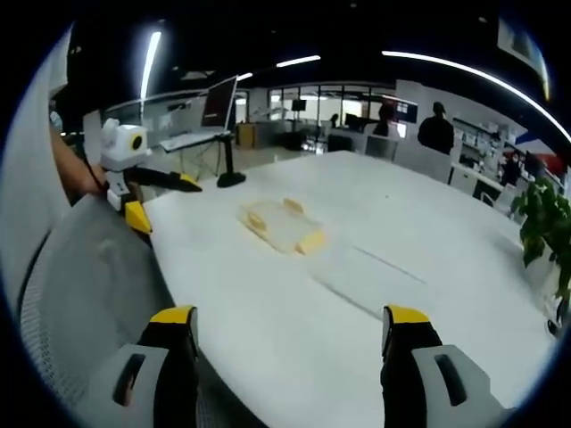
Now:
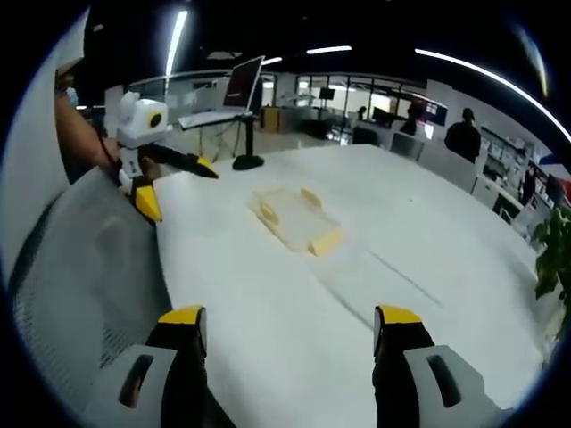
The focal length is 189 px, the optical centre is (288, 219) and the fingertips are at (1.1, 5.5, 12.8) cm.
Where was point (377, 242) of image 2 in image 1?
[360, 238]
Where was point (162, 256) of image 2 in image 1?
[162, 267]
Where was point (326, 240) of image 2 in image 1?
[311, 240]
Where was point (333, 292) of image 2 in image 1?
[325, 284]
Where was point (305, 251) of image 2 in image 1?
[293, 252]
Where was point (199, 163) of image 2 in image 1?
[182, 179]
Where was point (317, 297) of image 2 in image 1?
[310, 290]
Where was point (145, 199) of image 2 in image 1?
[135, 213]
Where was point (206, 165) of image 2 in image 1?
[189, 180]
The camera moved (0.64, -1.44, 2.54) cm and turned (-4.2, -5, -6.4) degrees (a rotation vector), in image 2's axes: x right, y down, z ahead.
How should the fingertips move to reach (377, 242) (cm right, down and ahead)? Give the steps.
Same point in image 1: (360, 238)
Lens distortion: small
With the camera's turn undone = (360, 238) rotated by (4.2, 5, 6.4) degrees = (377, 234)
Disparity in y = 234 - 242 = -8 px, too small to triangulate
Depth ≈ 30.7 cm
Right of the camera ≈ 15.8 cm
Down from the camera ≈ 4.2 cm
From the fingertips = (right, down, depth) - fingertips = (15.8, 4.2, 30.7) - (1.1, 5.5, 12.8) = (14.7, -1.3, 17.9) cm
Is that point where the fingertips would close? no
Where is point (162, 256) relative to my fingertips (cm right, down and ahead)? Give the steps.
Same point in image 1: (162, 267)
Lens distortion: too large to triangulate
Depth ≈ 24.2 cm
Right of the camera ≈ -19.5 cm
Down from the camera ≈ 5.7 cm
From the fingertips = (right, down, depth) - fingertips = (-19.5, 5.7, 24.2) - (1.1, 5.5, 12.8) = (-20.6, 0.2, 11.4) cm
Is that point where the fingertips would close? no
